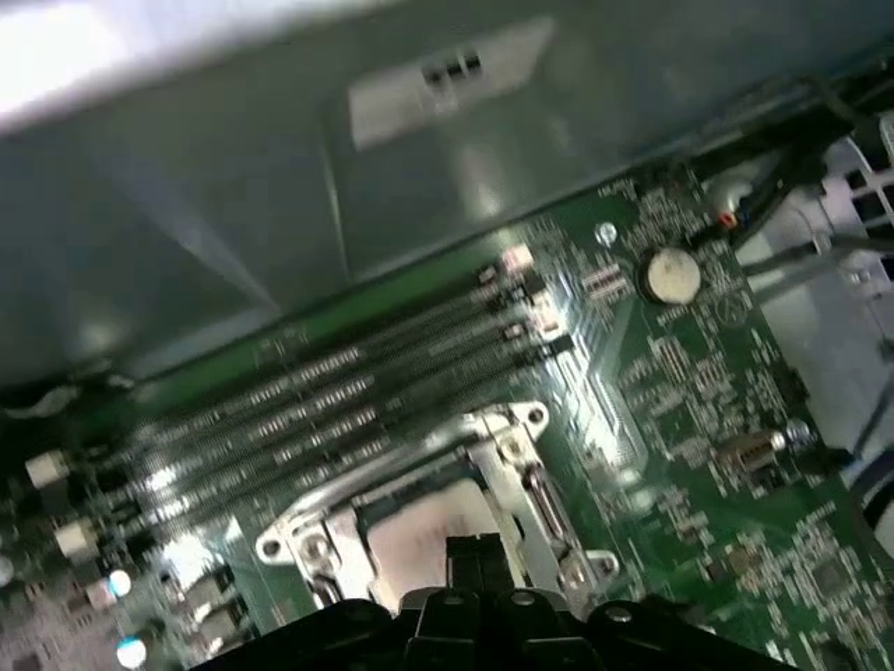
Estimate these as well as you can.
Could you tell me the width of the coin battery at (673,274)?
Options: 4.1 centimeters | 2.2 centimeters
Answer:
2.2 centimeters
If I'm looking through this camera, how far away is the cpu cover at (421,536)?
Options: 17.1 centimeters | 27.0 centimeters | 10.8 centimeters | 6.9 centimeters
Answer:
17.1 centimeters
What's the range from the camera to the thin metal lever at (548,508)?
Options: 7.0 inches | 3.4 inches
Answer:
7.0 inches
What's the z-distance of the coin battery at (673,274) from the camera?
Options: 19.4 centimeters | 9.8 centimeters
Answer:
19.4 centimeters
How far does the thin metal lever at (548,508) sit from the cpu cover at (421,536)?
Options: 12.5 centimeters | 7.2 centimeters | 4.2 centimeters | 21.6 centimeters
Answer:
4.2 centimeters
